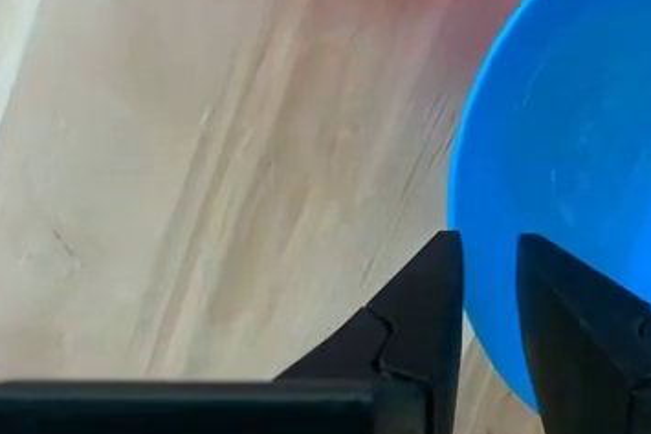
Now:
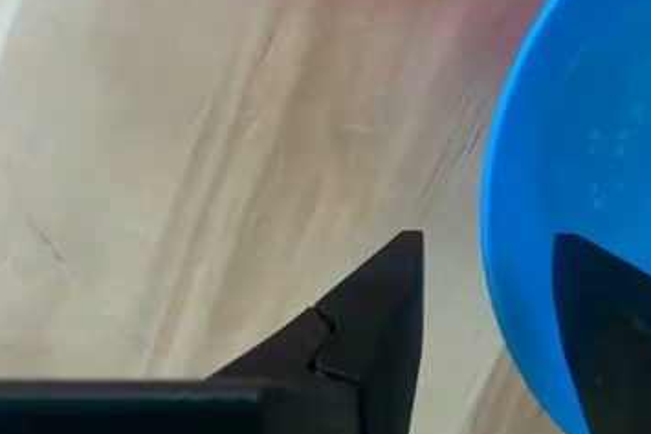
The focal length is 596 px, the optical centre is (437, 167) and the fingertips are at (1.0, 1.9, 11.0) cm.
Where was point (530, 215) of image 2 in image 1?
[496, 211]
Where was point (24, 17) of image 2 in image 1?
[39, 34]
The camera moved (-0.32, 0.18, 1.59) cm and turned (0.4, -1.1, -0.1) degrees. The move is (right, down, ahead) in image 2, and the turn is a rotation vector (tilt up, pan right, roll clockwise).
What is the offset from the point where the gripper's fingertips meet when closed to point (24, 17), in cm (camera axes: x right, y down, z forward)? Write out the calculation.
Same point in image 1: (39, 34)
Lens distortion: small
Without the rotation = (39, 34) rotated by (-0.4, 1.1, 0.1) degrees = (56, 39)
Disparity in x = 56 - 24 = 32 px
Pixels from centre = 56 - 437 = -381 px
Depth = (focal length × move right - pixels from centre × move ahead) / disparity = (596 × (-0.32) - (-381) × 1.59) / 32 = (-190.72 - (-605.79)) / 32 = 415.07 / 32 = 13.0 cm
Right of the camera = (x - centre x) × depth / focal length = (24 - 437) × 13.0 / 596 = -9.0 cm
Down from the camera = (y - centre y) × depth / focal length = (17 - 167) × 13.0 / 596 = -3.3 cm
From the fingertips = (right, down, depth) - fingertips = (-9.0, -3.3, 13.0) - (1.0, 1.9, 11.0) = (-10.0, -5.2, 2.0) cm
If I closed now, would that point be between the fingertips? no
